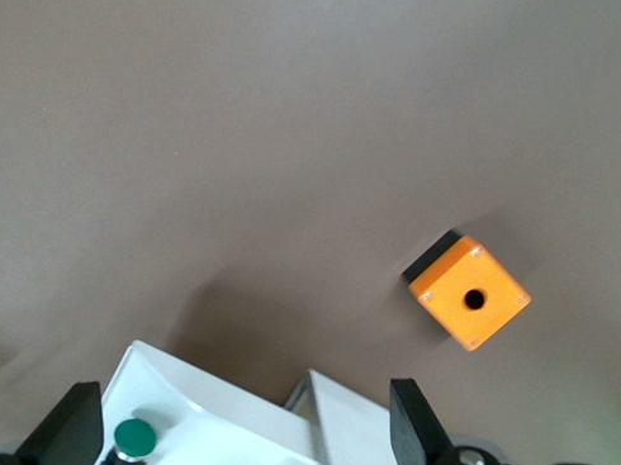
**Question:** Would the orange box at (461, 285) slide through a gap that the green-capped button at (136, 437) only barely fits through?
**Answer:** no

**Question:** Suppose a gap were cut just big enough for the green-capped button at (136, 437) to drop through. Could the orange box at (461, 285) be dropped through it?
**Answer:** no

